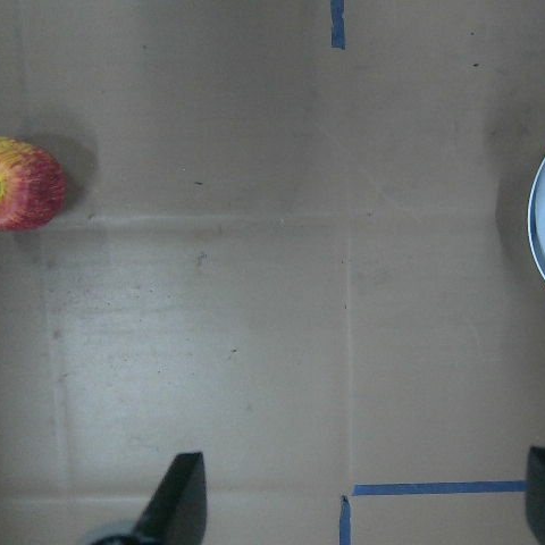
* **hand lateral shift for the apple at (x=11, y=184):** Left 0.231 m
* **the apple at (x=11, y=184) approach depth from fingertips:** 0.220 m
* **the apple at (x=11, y=184) up/down from approach axis (gripper frame):** Up 0.096 m
